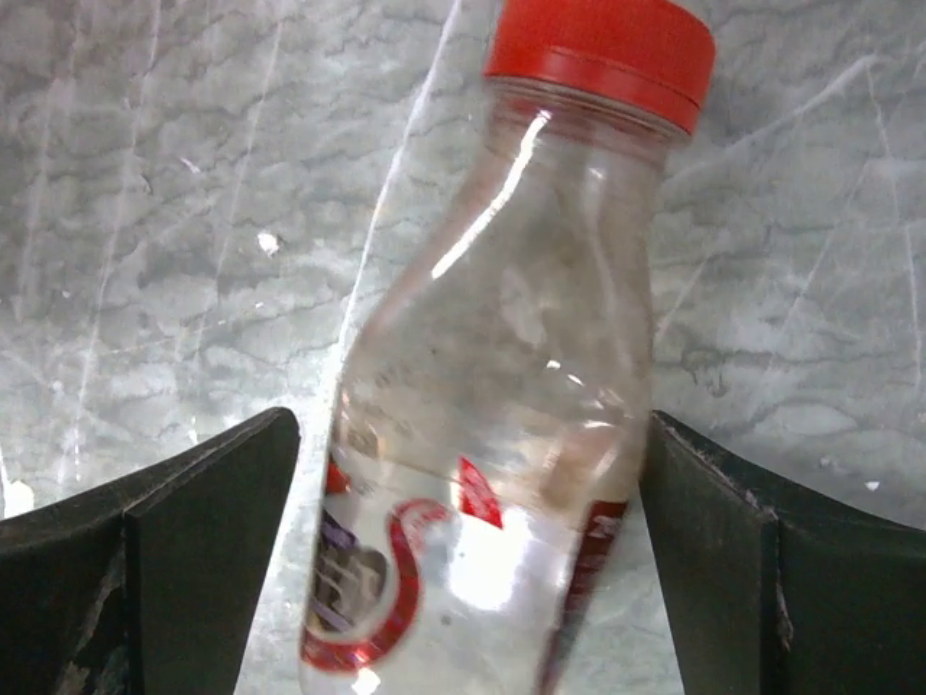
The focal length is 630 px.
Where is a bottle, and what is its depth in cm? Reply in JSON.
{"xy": [494, 406], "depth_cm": 12.2}
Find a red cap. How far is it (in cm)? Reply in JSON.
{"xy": [621, 49], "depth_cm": 9.9}
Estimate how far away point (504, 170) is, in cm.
12.1
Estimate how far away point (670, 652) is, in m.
0.168
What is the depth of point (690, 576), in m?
0.111
